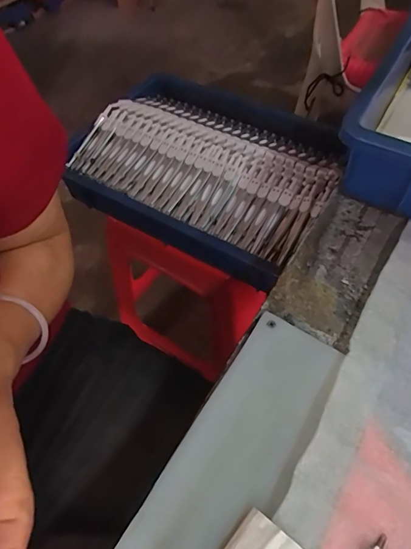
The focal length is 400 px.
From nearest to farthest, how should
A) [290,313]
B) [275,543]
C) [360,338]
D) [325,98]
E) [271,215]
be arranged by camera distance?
[275,543]
[360,338]
[290,313]
[271,215]
[325,98]

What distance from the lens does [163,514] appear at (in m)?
0.23

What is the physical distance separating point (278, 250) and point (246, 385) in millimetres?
264

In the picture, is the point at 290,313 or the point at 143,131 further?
the point at 143,131

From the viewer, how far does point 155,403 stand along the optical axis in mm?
371

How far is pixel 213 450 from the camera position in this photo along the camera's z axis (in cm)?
23.9

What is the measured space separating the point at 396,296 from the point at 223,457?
0.585 feet

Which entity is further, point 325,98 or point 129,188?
point 325,98

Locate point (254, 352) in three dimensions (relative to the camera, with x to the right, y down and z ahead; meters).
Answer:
(0.035, 0.055, 0.281)

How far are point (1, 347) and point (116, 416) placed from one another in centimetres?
15.0

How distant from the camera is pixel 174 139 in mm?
595

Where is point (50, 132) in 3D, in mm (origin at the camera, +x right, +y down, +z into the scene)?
(-122, -112, 311)

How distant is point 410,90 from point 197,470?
473 mm

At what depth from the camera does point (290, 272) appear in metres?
0.33

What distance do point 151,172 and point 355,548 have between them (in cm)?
49.0

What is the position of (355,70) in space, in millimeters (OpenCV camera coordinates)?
(339, -460, 894)

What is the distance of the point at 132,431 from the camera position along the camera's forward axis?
0.36 metres

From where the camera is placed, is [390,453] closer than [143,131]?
Yes

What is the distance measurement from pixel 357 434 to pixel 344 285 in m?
0.12

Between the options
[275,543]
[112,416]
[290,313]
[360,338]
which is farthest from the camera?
[112,416]

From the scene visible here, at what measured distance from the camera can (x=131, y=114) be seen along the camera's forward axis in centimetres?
62.8

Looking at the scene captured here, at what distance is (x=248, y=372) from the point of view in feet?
0.88

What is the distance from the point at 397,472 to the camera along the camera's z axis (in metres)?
0.24
